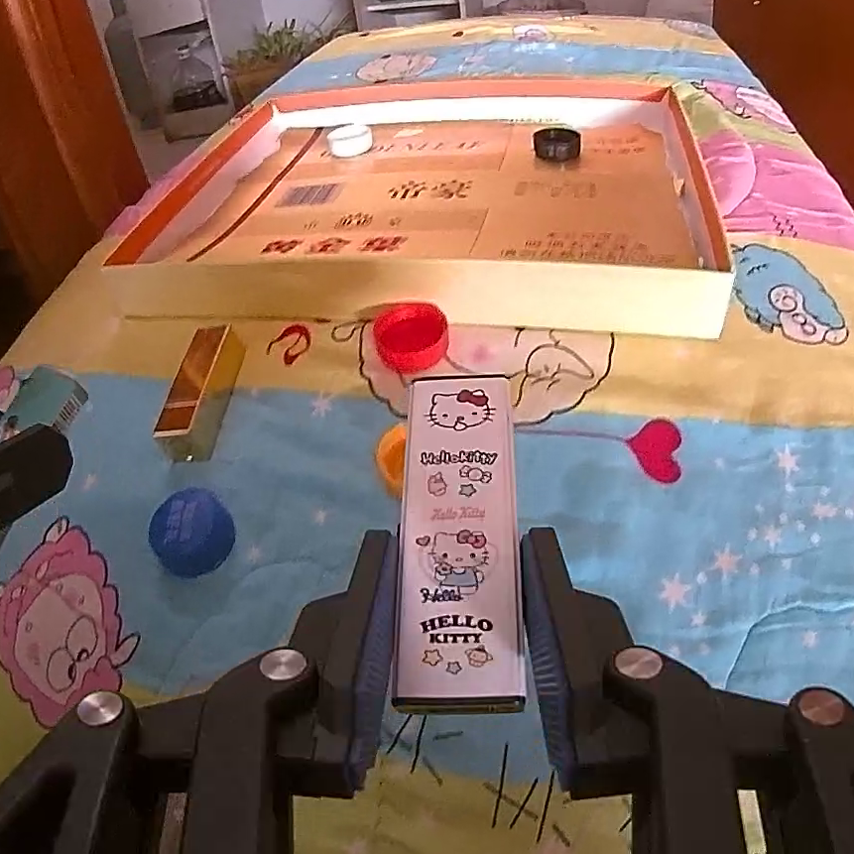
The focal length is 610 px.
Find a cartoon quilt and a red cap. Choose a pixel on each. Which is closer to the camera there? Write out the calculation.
Cartoon quilt: at (780, 505), depth ≈ 18.4 cm
Red cap: at (411, 330), depth ≈ 25.0 cm
Comparison: 18.4 < 25.0
Closer: cartoon quilt
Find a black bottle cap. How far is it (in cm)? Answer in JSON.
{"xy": [554, 143], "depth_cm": 34.9}
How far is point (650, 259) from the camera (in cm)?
26.1
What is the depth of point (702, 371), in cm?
22.8
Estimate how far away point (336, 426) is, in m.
0.226
